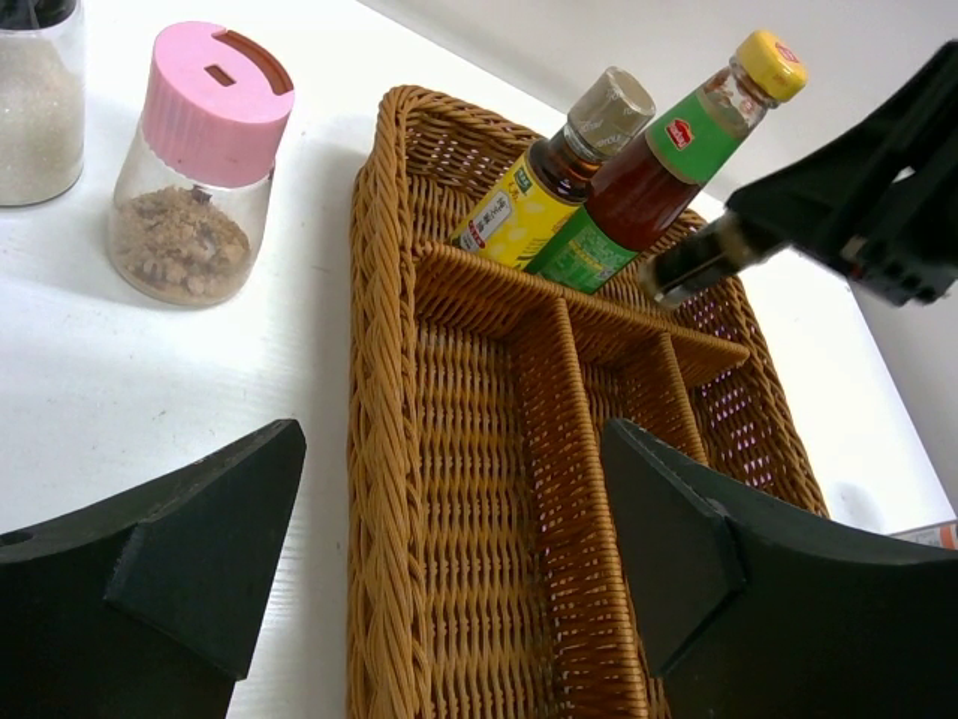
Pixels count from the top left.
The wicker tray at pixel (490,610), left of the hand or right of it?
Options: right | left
right
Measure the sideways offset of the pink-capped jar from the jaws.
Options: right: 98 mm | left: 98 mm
left: 98 mm
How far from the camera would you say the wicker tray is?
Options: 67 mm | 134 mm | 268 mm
268 mm
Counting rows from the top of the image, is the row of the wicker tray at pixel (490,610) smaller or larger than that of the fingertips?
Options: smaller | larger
larger
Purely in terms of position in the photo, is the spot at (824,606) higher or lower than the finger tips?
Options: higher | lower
lower
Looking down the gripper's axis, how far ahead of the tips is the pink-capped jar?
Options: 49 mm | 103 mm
103 mm
